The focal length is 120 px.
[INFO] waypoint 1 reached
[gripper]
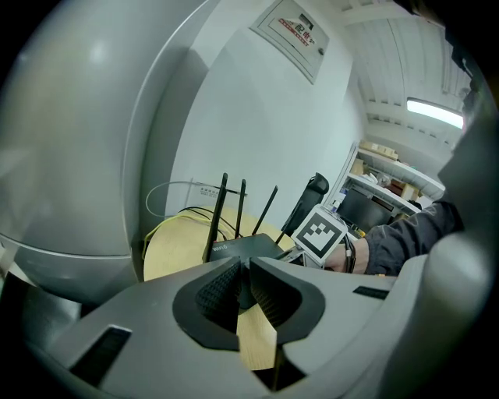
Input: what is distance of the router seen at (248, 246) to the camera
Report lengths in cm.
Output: 33.2
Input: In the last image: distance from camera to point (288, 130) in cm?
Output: 59.8
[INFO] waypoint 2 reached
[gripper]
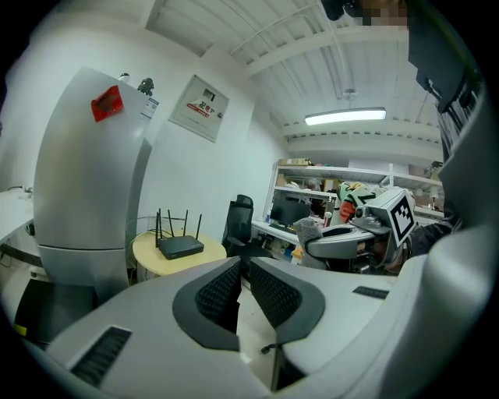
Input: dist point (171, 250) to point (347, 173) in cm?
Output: 256.3
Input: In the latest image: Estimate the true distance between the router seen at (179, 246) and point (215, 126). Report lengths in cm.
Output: 114.0
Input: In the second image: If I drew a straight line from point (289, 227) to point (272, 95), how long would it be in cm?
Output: 231.4
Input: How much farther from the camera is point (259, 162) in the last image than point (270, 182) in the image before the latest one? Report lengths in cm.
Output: 132.1
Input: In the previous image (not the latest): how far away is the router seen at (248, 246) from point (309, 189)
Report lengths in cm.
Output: 100.9
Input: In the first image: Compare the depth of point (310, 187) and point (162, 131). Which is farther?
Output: point (310, 187)
